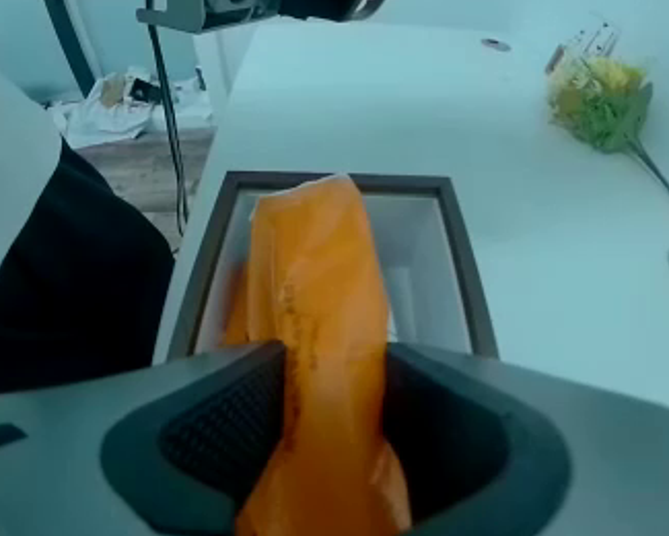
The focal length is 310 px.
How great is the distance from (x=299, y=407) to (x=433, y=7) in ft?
2.50

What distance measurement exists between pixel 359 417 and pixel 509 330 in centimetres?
17.5

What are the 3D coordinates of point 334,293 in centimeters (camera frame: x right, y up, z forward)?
(0.0, -0.9, 10.9)

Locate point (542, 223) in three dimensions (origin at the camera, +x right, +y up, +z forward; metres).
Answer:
(0.202, 0.035, 0.268)

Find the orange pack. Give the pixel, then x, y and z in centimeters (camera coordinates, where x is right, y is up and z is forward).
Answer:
(315, 287), at (-0.6, -0.7, 10.9)

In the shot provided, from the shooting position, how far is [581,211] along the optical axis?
0.897 feet

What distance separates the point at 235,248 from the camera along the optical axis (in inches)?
6.51

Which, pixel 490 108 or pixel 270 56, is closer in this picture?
pixel 490 108

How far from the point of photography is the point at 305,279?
0.11 m

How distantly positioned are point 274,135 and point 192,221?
14.1cm

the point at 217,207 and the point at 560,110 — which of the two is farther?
the point at 560,110

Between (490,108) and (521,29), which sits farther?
(521,29)

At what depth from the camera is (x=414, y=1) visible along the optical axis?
499 millimetres

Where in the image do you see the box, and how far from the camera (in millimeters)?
[470, 266], 124 millimeters

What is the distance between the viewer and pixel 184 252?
25.1 centimetres

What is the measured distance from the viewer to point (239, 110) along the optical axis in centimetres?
35.2

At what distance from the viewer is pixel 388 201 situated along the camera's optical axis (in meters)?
0.17

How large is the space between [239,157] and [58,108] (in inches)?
80.79

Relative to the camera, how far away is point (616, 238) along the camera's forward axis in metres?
0.26
